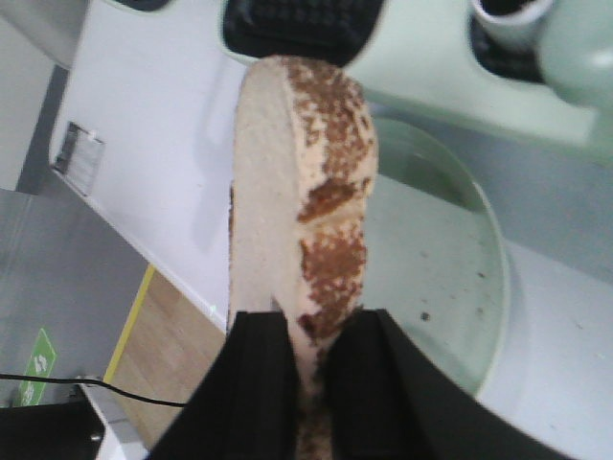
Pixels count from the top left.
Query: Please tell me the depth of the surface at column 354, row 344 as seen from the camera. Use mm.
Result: It's about 93 millimetres away.
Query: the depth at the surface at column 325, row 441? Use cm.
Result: Depth: 9.9 centimetres.
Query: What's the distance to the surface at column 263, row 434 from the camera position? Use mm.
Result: I'd say 71 millimetres.
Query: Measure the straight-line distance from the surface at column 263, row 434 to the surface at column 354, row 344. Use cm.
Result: That's roughly 2.9 centimetres.
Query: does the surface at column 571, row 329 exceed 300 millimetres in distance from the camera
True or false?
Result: false
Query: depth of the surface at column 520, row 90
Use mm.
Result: It's about 176 millimetres away.
